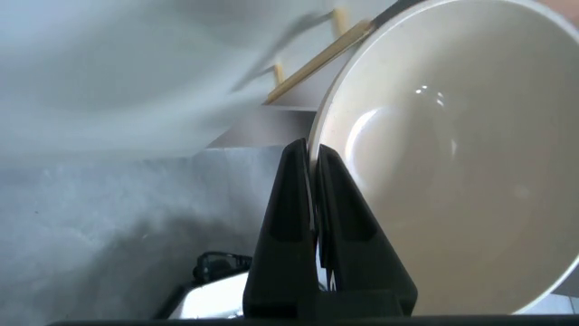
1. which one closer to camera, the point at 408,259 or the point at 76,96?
point at 408,259
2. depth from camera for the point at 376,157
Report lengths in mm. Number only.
180
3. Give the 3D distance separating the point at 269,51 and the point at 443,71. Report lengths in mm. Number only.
159
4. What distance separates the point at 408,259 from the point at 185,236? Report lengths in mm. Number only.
702
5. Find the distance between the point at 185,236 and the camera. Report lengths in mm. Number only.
775
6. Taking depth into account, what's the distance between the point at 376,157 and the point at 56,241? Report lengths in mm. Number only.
731
